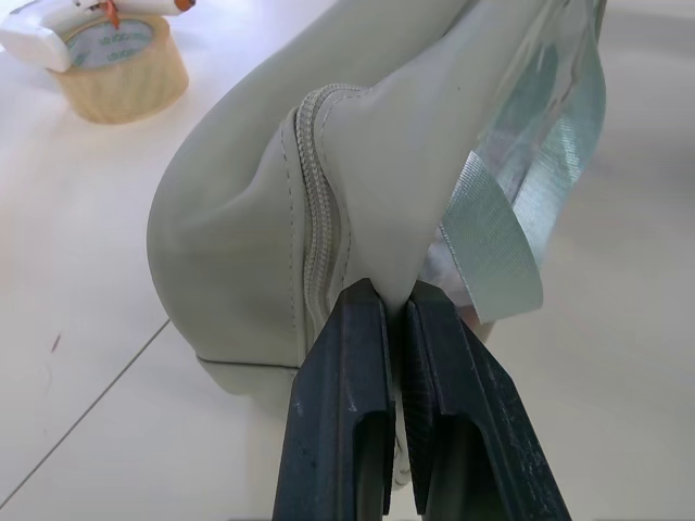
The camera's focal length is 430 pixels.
Operator: I'm trying to figure out if the spot at column 60, row 357 or the spot at column 427, row 384 is closer to the camera. Which?
Robot: spot at column 427, row 384
Operator: I'm trying to figure out if the spot at column 328, row 167 or the spot at column 279, row 295 is closer to the camera. Which?
Robot: spot at column 328, row 167
Operator: I'm trying to figure out if the spot at column 47, row 32 or the spot at column 425, row 367 is closer to the camera. Which?
Robot: spot at column 425, row 367
Operator: I need to know: is the spot at column 321, row 363 over 50 mm from the camera?
Robot: yes
